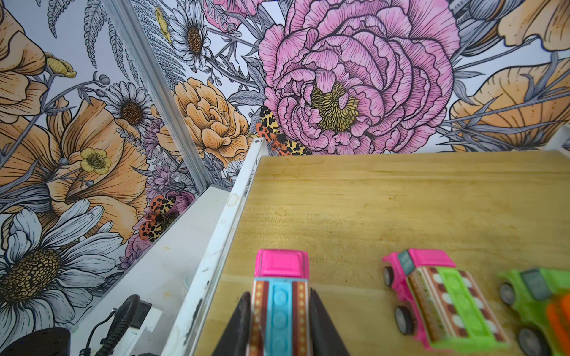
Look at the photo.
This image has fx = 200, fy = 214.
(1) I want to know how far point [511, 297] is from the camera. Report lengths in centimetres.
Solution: 10.7 centimetres
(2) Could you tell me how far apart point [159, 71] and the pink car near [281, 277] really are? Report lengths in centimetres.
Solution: 65.1 centimetres
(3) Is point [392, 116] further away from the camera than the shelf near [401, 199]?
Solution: yes
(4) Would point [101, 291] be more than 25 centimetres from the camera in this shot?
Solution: yes
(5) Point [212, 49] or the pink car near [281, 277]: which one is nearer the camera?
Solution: the pink car near [281, 277]
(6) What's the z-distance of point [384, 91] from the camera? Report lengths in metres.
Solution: 0.340 metres
